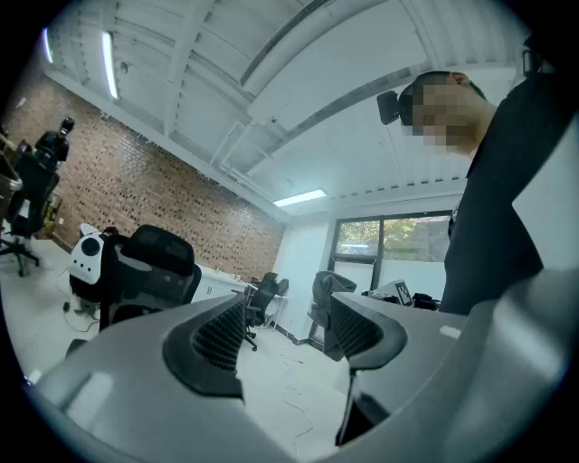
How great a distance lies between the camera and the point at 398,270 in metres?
1.824

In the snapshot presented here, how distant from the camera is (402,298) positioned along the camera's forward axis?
196 mm

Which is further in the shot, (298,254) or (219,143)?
(298,254)

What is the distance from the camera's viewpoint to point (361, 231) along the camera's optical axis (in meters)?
2.541

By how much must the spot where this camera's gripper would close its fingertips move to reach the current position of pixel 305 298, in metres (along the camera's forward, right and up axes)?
(2.288, 0.279, -1.245)

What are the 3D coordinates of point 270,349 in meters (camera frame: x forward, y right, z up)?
(1.662, -0.301, -1.807)

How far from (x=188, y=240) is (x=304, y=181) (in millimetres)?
2361

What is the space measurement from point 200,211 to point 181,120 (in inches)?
65.99

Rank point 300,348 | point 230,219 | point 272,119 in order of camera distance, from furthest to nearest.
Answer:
point 230,219, point 300,348, point 272,119

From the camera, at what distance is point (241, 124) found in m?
1.284

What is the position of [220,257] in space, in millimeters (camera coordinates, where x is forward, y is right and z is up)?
(2463, -1353, -534)

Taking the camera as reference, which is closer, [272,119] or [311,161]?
[272,119]

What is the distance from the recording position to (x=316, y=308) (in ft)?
0.660

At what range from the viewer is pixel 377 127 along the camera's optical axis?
43.92 inches

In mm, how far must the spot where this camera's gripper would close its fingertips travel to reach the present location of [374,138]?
1881

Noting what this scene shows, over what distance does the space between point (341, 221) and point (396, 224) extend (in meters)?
1.144

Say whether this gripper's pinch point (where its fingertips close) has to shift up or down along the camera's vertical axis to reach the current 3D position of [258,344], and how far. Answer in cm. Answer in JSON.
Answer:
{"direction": "down", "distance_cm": 170.8}

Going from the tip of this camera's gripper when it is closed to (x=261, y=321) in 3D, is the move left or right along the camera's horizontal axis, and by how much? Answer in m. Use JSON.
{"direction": "left", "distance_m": 0.404}

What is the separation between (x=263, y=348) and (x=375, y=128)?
10.521ft

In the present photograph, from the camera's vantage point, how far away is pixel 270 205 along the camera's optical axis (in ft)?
10.664

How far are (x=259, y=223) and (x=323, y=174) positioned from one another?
1781 mm

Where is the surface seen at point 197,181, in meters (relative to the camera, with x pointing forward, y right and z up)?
(2.220, -1.743, 0.919)

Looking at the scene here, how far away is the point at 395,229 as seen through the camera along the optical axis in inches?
82.39

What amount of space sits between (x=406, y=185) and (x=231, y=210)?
3.209 m

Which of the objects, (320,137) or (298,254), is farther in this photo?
(298,254)

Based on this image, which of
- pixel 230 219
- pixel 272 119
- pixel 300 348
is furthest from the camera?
pixel 230 219

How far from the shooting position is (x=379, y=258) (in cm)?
207.3
